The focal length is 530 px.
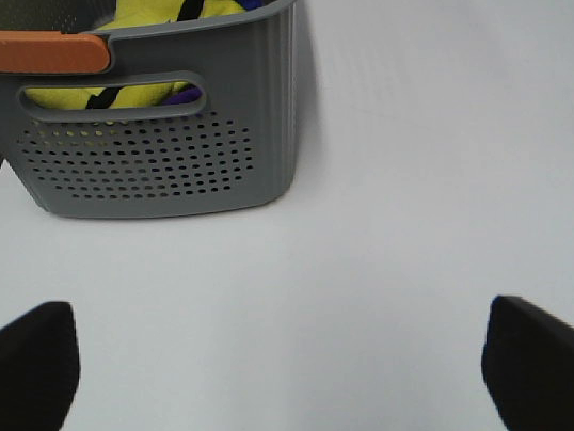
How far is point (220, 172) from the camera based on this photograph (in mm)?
391

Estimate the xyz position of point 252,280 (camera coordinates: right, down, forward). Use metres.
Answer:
(-0.026, 0.049, 0.398)

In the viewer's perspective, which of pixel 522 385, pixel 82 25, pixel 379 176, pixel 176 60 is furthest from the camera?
pixel 82 25

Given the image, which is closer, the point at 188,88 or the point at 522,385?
the point at 522,385

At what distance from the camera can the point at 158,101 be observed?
1.288 feet

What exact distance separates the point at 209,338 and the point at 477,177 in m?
0.258

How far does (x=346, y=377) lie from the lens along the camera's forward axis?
1.160 feet

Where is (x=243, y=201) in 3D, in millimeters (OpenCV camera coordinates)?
(-35, -12, 424)

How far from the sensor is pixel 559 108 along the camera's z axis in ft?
1.632

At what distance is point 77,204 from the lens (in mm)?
417

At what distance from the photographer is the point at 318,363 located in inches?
14.15

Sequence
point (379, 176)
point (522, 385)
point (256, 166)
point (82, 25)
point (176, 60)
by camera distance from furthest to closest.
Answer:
point (82, 25) > point (379, 176) > point (256, 166) > point (176, 60) > point (522, 385)

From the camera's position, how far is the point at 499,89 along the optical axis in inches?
20.30

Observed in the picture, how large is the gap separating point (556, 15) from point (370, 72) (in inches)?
9.03

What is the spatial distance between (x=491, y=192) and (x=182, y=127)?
0.258 meters

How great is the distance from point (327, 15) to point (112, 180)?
34.6 centimetres

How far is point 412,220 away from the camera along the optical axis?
425 mm

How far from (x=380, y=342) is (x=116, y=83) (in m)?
0.240

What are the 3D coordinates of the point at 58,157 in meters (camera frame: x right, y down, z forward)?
(-0.161, -0.041, 0.369)

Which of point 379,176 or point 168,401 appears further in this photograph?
point 379,176

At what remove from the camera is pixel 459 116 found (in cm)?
49.5

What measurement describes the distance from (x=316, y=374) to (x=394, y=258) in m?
0.108

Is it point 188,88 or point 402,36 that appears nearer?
point 188,88
